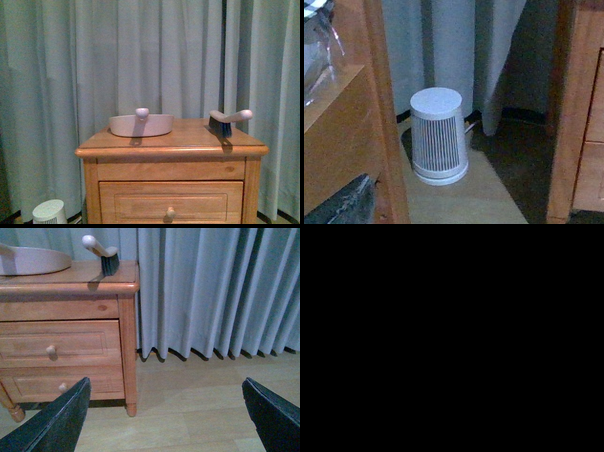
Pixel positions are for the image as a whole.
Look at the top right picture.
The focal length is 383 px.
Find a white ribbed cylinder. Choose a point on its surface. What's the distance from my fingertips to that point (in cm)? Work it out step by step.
Where the fingertips would meet: at (524, 191), depth ≈ 10.2 cm
White ribbed cylinder: at (439, 136), depth ≈ 81.8 cm
Forward = object depth − fingertip depth = 81.8 − 10.2 = 71.6 cm
Right of the fingertips ≈ -11.9 cm
Down from the fingertips ≈ 3.2 cm
Total distance = √(forward² + right² + down²) = √(71.6² + (-11.9)² + 3.2²) = 72.7 cm
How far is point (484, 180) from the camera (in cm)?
87.6
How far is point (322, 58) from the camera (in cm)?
39.0
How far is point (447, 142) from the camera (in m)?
0.833
